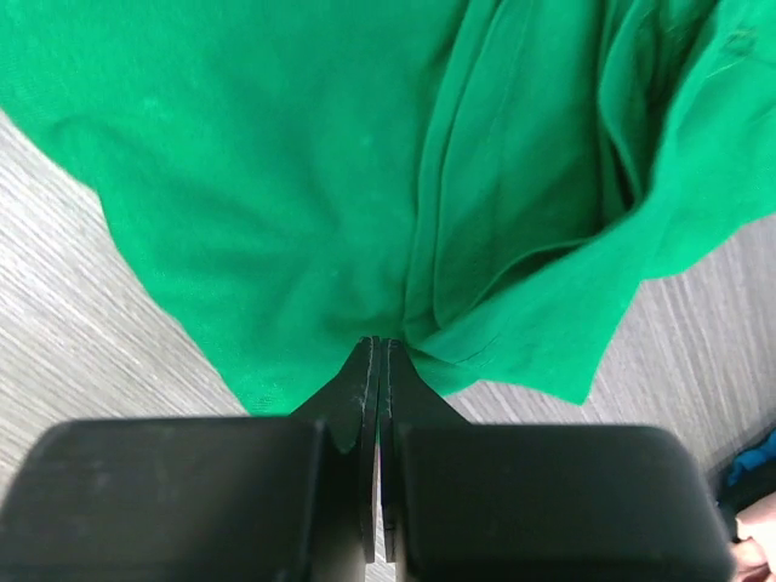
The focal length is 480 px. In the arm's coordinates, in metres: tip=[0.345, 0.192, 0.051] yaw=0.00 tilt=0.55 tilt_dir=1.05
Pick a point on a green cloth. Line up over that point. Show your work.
Green cloth: pixel (458, 178)
Where the gripper would land: (372, 332)
Offset right in the image ~ 0.027 m
Offset up in the image ~ 0.050 m
Image right, in the arm's axes = (cos(yaw), sin(yaw)) = (cos(0.00), sin(0.00)) = (1.000, 0.000)
Image up, in the arm's axes = (-sin(yaw), cos(yaw)) = (0.000, 1.000)
Move = offset right * image right + offset up * image up = 0.027 * (1.000, 0.000) + 0.050 * (0.000, 1.000) = (0.027, 0.050) m
Goal = tip + move = (0.345, 0.192) + (0.027, 0.050) = (0.372, 0.242) m
Distance to move = sqrt(0.027**2 + 0.050**2) = 0.057 m
Lined up already (within 0.02 m)? 0.057 >= 0.02, so no
